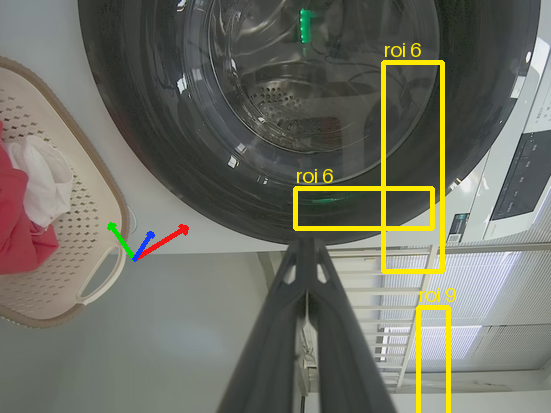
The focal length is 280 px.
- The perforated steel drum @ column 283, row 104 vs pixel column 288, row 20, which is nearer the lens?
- pixel column 288, row 20
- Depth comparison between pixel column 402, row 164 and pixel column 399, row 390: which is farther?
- pixel column 399, row 390
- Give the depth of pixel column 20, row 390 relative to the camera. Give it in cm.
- 44.8 centimeters
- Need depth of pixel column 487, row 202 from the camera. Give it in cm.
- 40.8 centimeters
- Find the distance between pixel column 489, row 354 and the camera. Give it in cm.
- 216.1 centimeters
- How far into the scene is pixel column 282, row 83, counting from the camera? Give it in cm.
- 40.6 centimeters
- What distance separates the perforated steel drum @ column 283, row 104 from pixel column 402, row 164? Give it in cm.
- 19.4 centimeters
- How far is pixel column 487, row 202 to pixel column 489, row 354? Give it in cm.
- 268.9 centimeters
